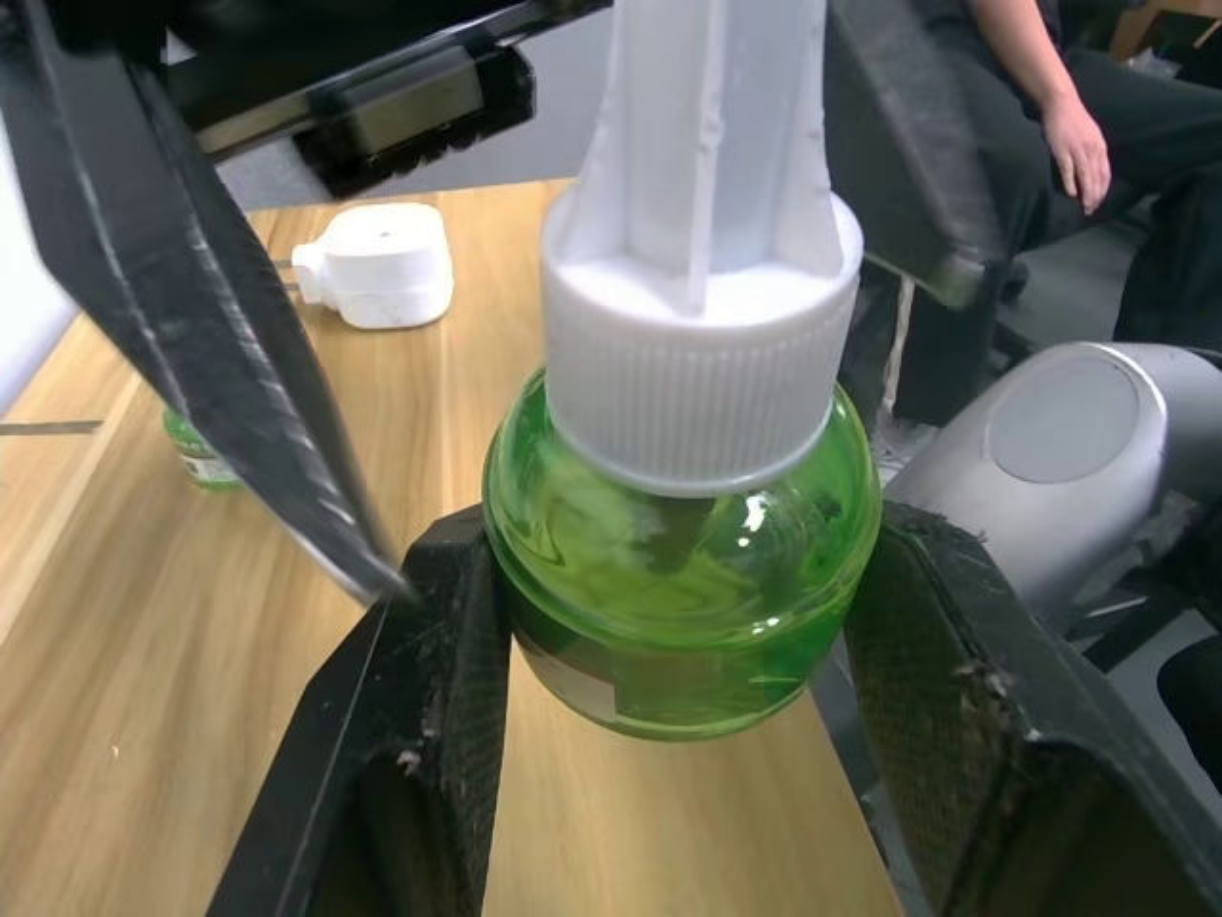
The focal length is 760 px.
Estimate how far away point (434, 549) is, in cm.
7.6
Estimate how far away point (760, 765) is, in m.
0.18
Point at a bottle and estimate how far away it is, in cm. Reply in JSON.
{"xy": [678, 554], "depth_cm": 6.7}
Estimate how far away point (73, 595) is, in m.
0.25
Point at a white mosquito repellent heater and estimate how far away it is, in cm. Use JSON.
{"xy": [375, 266], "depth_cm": 35.8}
